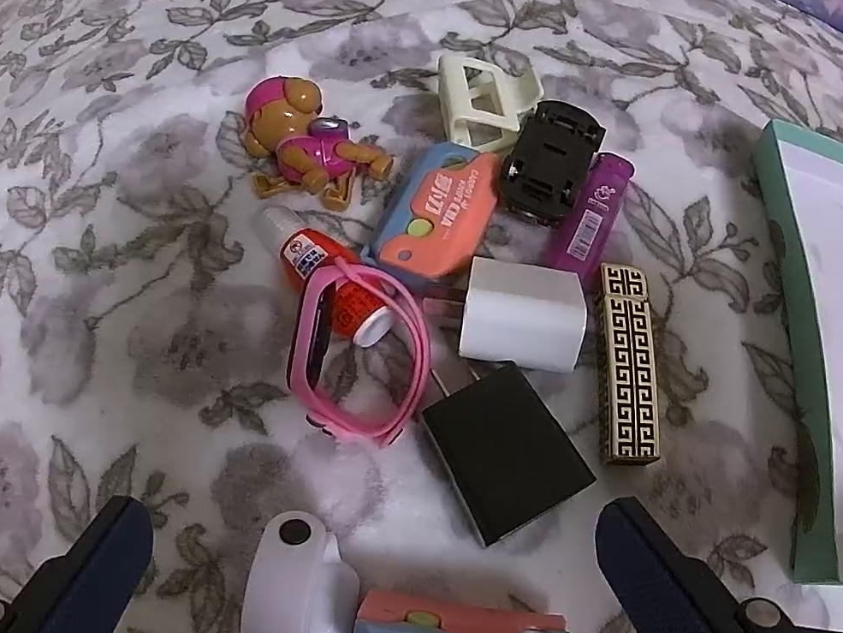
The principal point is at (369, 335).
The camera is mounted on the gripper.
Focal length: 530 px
Give three numbers, x, y, z, in m: the position of the toy dog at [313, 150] relative to the camera, with axes x right, y down, z forward.
(-0.026, -0.090, 0.225)
Taking the camera as the origin, where is the black toy car? Express it as x, y, z in m along x right, y down, z forward.
(0.074, -0.078, 0.205)
What is the position of the pink wristband expressed in the camera frame? Axes: x right, y down, z forward. Answer in m.
(-0.020, -0.010, 0.183)
